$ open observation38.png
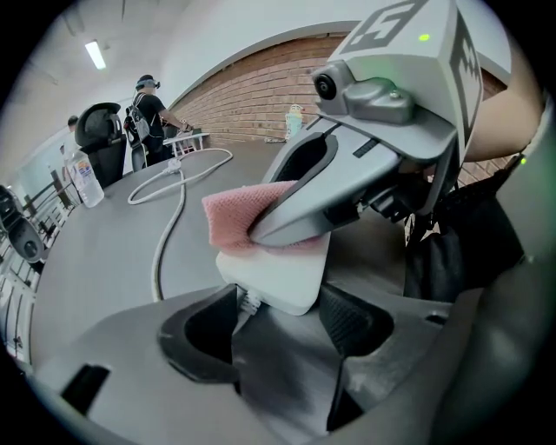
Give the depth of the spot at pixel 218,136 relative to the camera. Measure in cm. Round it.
Approximately 138 centimeters.
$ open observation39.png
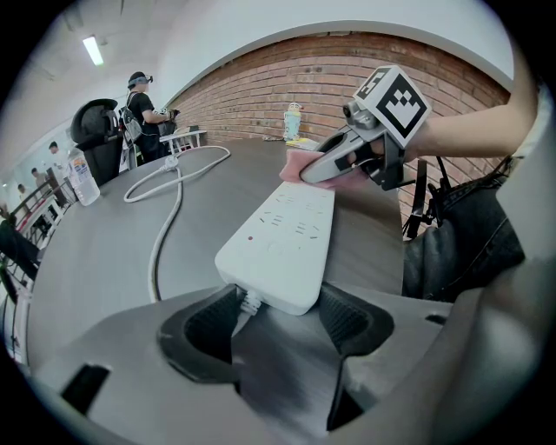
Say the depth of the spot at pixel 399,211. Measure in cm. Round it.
Approximately 23 centimeters.
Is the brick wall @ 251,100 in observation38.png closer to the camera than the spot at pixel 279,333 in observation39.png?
Nope.
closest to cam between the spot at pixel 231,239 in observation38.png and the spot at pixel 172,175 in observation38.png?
The spot at pixel 231,239 in observation38.png.
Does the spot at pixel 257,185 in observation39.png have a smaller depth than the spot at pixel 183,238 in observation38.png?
Nope.
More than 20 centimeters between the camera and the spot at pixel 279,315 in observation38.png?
Nope.
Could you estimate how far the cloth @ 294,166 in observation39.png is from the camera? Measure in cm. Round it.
Approximately 19 centimeters.
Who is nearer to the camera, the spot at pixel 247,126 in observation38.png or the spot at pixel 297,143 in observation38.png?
The spot at pixel 297,143 in observation38.png.
